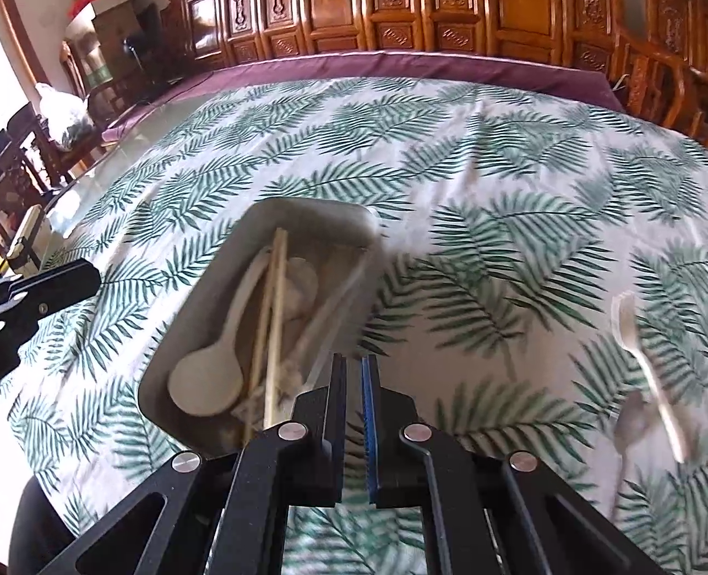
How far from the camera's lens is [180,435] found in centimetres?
19.6

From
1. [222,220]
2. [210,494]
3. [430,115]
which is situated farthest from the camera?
[430,115]

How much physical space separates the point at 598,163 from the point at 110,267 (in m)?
0.648

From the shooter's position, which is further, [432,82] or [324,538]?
[432,82]

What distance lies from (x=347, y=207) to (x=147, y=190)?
1.278ft

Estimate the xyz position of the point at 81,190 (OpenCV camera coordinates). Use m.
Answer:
(-0.627, -0.221, 0.568)

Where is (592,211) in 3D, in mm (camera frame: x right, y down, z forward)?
(253, -80, 289)

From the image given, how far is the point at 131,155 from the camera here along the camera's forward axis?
588mm

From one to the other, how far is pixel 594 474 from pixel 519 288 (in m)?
0.160

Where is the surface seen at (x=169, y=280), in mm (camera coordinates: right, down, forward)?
(-199, -7, 329)

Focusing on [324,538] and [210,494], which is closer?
[210,494]

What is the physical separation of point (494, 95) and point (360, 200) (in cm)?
34.1

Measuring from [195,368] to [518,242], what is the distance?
0.292 m

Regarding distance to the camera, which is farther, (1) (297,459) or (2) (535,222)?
(2) (535,222)

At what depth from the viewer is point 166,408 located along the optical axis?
206mm

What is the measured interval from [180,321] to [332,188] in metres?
0.220

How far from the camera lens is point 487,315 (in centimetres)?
24.8

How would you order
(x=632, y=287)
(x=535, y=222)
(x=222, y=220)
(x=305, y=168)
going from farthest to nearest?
(x=305, y=168)
(x=222, y=220)
(x=535, y=222)
(x=632, y=287)

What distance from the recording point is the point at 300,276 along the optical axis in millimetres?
275

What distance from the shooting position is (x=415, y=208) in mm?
326

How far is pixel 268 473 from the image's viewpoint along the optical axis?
0.216 feet

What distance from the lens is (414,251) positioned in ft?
0.967

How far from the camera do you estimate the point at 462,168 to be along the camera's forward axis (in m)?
0.353
